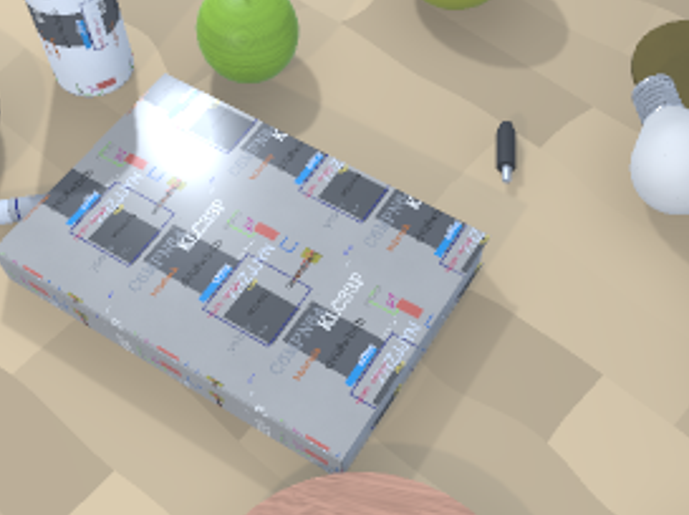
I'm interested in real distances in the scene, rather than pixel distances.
Going straight from the point at column 533, row 448 to the point at column 175, row 180 covers 25.4 cm.
Depth comparison of the point at column 533, row 448 and the point at column 379, row 99: the farther is the point at column 379, row 99.
In camera coordinates, the point at column 294, row 155 has a depth of 52.6 cm.
The point at column 306, row 246 lies at roughly 49.0 cm from the camera.
From the lens, the point at column 612, row 321 is about 49.8 cm away.
The camera depth at the point at column 175, row 180 is 51.5 cm.
A string stretched from the point at column 612, row 321 to the point at column 306, row 246 would measure 18.0 cm.
